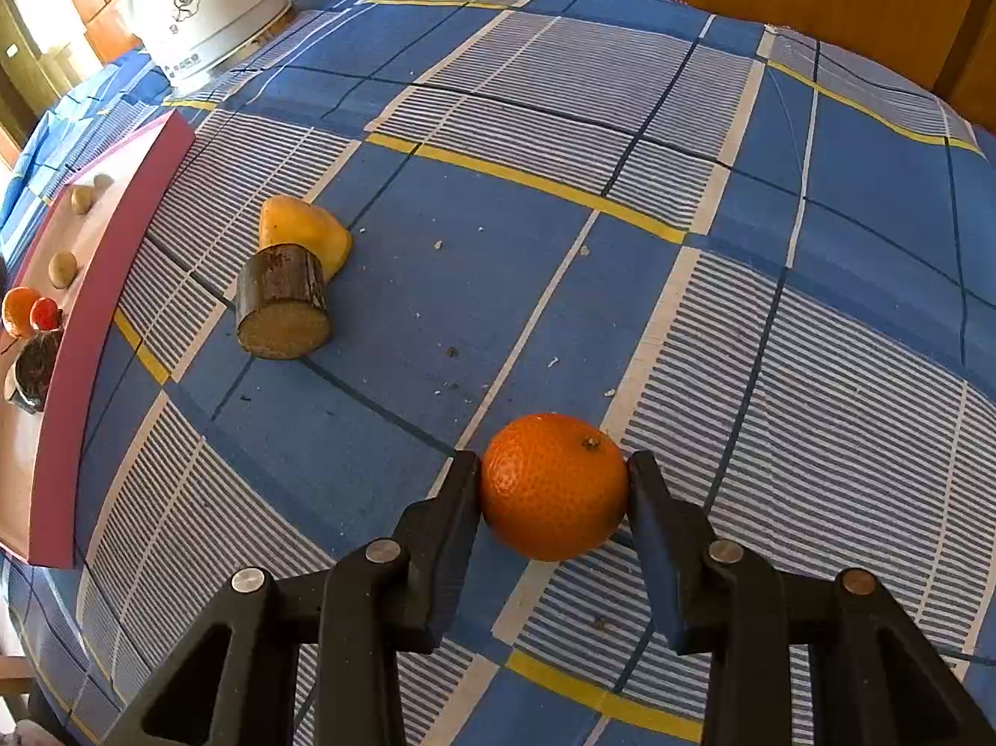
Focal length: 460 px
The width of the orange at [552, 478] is 1.4 inches.
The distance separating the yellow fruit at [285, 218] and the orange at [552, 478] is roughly 5.5 inches.
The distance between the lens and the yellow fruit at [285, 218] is 6.0 inches.
